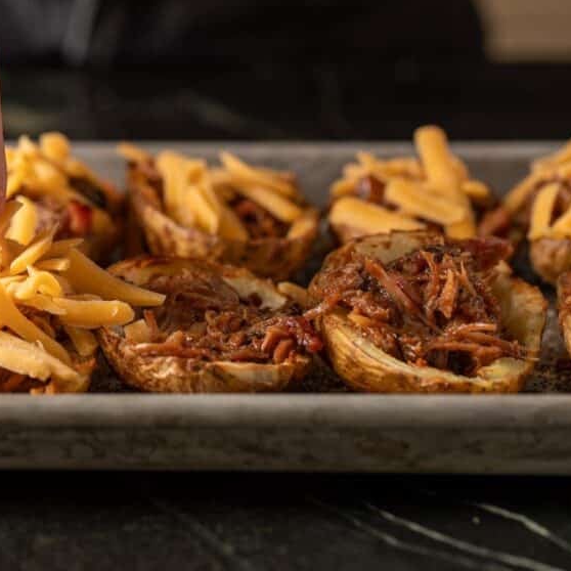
### Estimate the distance from the camera to the potato skin without cheese @ (428, 380).
a: 60.2 centimeters
b: 115.4 centimeters
a

### Roughly how far is the potato skin without cheese @ (428, 380) from the spot at pixel (372, 287) in the actual scene?
a: 5.1 centimeters
b: 9.3 centimeters
a

### Distance from the spot at pixel (70, 191) to the spot at pixel (144, 196)?
2.6 centimeters

### distance camera the spot at pixel (372, 287)
a: 17.5 centimeters
b: 9.1 centimeters
c: 64.6 centimeters
d: 33.6 centimeters
c

### Distance of the spot at pixel (207, 350) from the lens?
a: 182.3 centimeters
b: 106.0 centimeters
c: 61.6 centimeters
d: 35.8 centimeters
c

### What depth would a depth sensor at the camera report for the spot at pixel (70, 191)?
a: 71.9 centimeters
b: 33.2 centimeters
a

### How far off is the spot at pixel (144, 196) from whoever took this picture?
a: 36.1 centimeters
b: 51.2 centimeters
c: 72.7 centimeters
c

